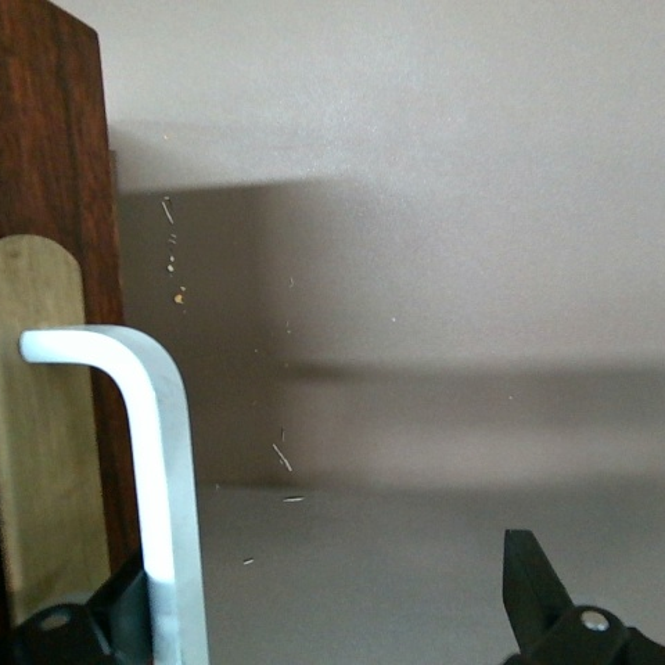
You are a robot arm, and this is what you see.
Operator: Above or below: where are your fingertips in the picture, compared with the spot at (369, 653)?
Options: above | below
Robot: above
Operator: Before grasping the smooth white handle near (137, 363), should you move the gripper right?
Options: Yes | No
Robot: No
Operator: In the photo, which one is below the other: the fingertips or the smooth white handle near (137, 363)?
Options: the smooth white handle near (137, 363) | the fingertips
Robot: the fingertips
